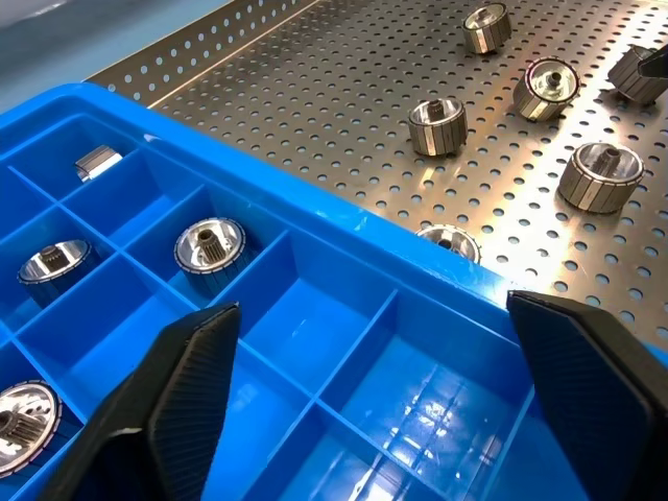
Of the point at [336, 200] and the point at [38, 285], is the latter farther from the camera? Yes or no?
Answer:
yes
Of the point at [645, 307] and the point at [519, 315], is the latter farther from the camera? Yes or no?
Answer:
no
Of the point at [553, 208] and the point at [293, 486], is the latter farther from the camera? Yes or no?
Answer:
no
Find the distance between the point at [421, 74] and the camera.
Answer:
33.8 centimeters
